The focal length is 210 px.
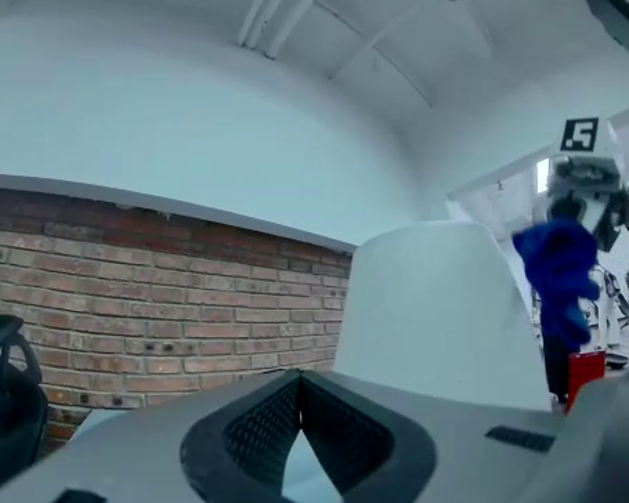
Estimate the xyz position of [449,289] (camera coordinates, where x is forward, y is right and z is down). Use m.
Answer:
(0.130, 0.094, 0.025)

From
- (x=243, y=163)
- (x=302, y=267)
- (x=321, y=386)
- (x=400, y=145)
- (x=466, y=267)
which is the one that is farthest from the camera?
(x=400, y=145)

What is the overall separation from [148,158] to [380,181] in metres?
1.403

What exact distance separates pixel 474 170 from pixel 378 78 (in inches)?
50.00

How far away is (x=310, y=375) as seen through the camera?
9.8cm

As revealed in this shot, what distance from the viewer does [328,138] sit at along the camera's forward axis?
4.085 ft

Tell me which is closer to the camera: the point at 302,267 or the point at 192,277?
the point at 192,277

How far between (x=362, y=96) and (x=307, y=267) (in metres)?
1.992

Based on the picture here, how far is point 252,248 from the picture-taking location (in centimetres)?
85.5

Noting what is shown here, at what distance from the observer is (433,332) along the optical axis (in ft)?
0.410

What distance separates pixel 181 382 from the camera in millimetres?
534

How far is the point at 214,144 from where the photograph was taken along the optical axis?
2.430 ft

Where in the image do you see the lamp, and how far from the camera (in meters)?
(438, 318), 0.126 meters

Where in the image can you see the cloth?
(556, 274)

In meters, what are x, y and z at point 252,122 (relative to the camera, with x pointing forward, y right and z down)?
(0.900, -0.290, -0.630)

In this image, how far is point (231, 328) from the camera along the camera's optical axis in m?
0.701

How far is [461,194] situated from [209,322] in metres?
2.322

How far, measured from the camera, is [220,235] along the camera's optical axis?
0.783 metres

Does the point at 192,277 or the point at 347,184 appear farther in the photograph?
the point at 347,184
